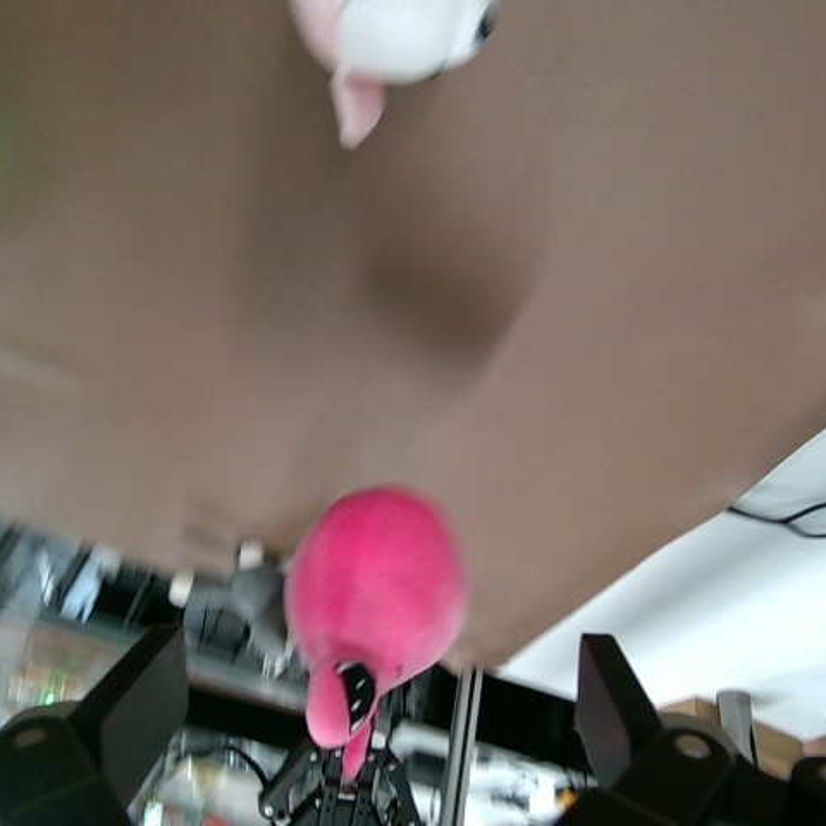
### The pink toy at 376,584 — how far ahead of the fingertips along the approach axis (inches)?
9.6

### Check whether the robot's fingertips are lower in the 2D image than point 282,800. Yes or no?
no

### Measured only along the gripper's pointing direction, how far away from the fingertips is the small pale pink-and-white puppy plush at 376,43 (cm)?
20.2

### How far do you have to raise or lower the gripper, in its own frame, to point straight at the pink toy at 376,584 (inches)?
2.4 down

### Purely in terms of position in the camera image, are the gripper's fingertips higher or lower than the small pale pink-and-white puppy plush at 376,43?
lower

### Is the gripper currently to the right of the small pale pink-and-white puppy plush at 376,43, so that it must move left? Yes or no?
yes

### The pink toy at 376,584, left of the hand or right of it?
left

